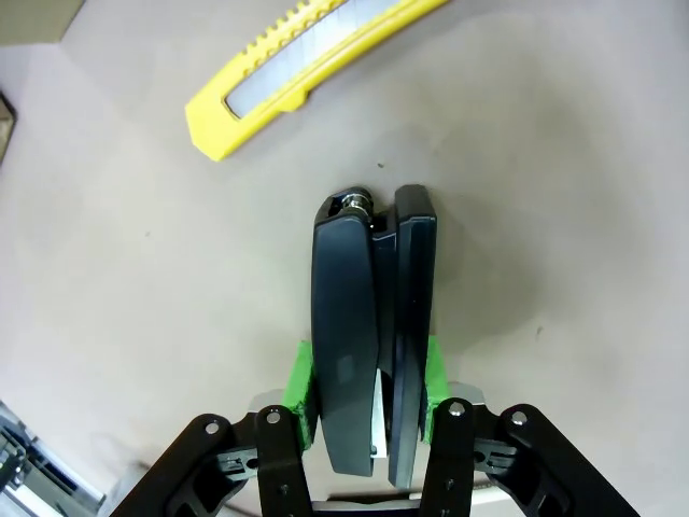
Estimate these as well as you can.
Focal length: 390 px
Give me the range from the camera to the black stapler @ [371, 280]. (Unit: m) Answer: approximately 0.106 metres
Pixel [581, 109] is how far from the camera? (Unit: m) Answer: approximately 0.105 metres
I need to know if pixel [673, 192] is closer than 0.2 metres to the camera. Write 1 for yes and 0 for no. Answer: 1
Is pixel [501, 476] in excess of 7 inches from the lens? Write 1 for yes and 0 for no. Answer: 0
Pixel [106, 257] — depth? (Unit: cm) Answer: approximately 15.5 centimetres
